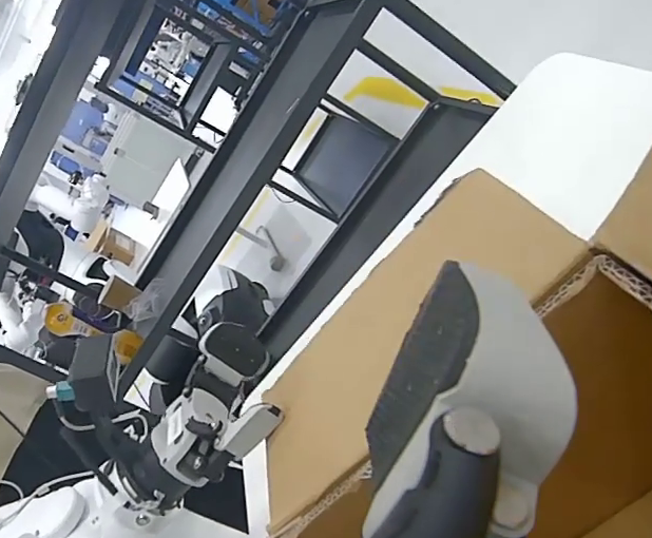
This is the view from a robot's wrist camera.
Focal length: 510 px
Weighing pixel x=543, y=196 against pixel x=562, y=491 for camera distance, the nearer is pixel x=562, y=491.
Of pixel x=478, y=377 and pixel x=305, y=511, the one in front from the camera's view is pixel x=478, y=377.
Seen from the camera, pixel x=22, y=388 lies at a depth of 873 millimeters.
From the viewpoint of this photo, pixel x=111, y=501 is 398 millimeters away.
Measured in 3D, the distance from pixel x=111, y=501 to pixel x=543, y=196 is 457 millimeters.
